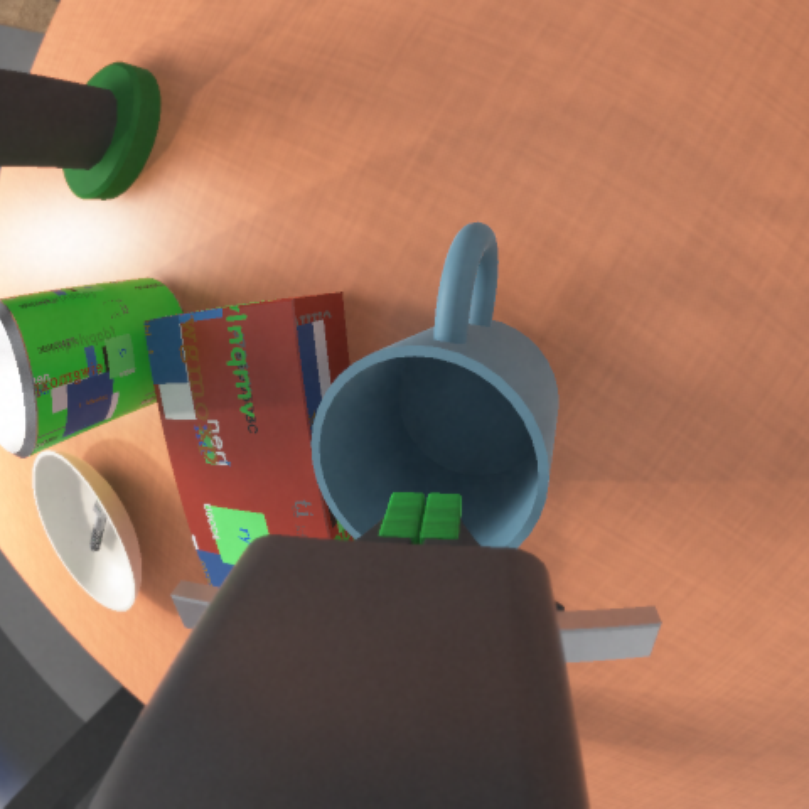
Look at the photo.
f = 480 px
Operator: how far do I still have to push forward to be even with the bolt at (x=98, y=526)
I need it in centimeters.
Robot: Still 12.0 cm.
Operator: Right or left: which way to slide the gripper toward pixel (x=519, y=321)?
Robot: The answer is right.
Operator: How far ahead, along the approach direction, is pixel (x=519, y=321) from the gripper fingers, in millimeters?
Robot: Pixel (x=519, y=321): 84 mm.
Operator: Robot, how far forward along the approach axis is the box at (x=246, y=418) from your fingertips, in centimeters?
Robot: 6.1 cm.
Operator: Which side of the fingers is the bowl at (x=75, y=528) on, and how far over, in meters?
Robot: Estimate: 0.336 m left.
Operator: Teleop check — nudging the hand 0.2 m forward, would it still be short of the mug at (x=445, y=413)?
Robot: No
